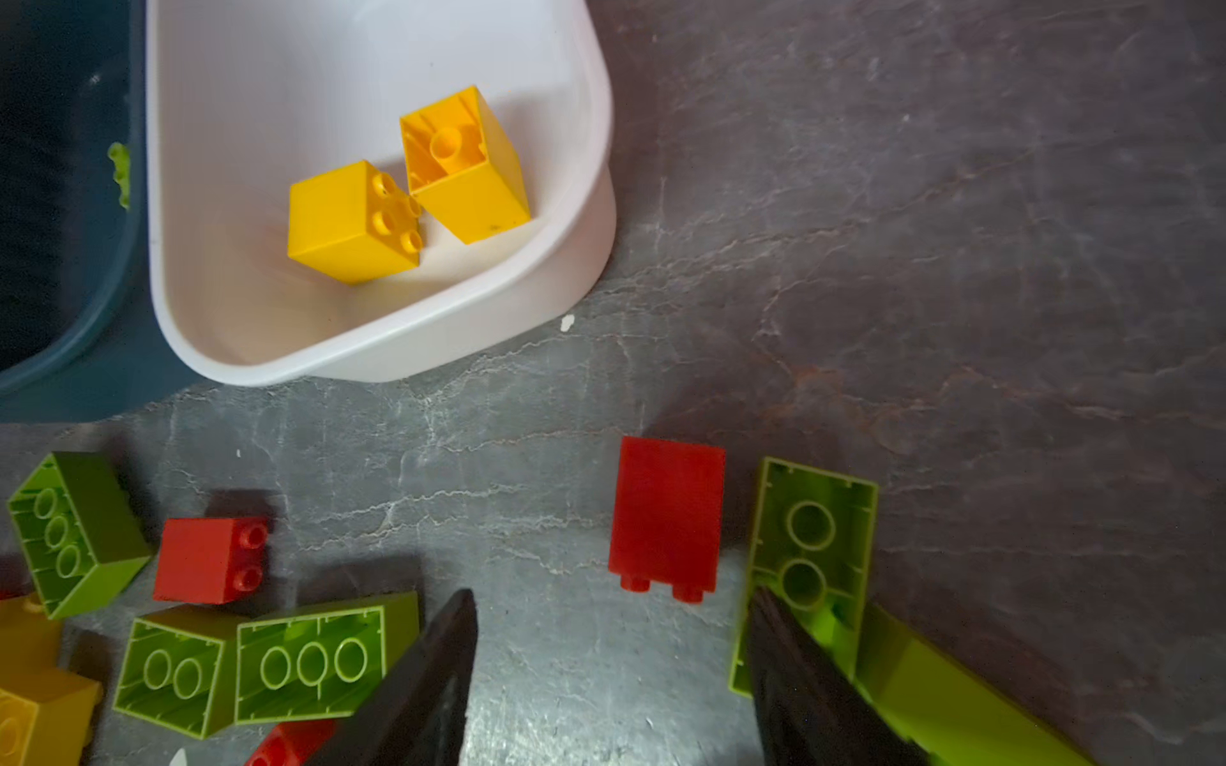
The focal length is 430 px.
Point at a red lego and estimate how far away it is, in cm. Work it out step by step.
Position in the image: (666, 510)
Edge pixels: (613, 515), (721, 526)
Apparent span = sqrt((721 - 613)**2 + (526 - 515)**2) = 109 px
Physical span ~ 3.2 cm
Depth = focal length * physical span / apparent span = 430 * 3.2 / 109 = 12.6 cm
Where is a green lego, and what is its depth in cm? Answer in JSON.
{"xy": [813, 538], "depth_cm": 12.9}
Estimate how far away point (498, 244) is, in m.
0.191
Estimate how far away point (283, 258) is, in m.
0.189
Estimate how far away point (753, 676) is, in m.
0.092
